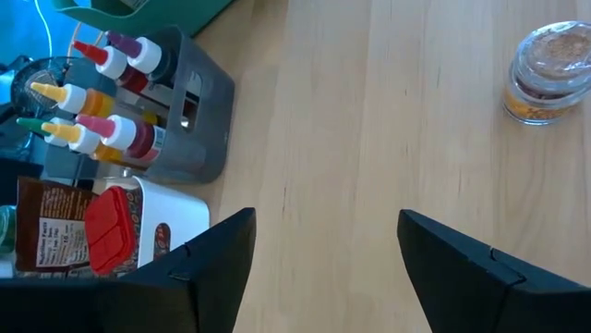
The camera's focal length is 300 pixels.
Check: the small spice jar seen at (x=548, y=82) lies to the left of the end effector?
No
Would you say the brown packet seen at (x=52, y=245) is left or right of the gripper?
For the brown packet seen at (x=52, y=245), it's left.
Give the up/down error between the gripper's forward axis and the small spice jar seen at (x=548, y=82), measured in the wrist camera view. Round it.
Moving 5 centimetres up aligns it.
Vertical misalignment, gripper frame, to the brown packet seen at (x=52, y=245): how much and which way? Round it.
Shift 9 centimetres down to line up.
What's the along-axis gap between the gripper tips and the small spice jar seen at (x=548, y=82)? Round it.
I'd say 7 centimetres.
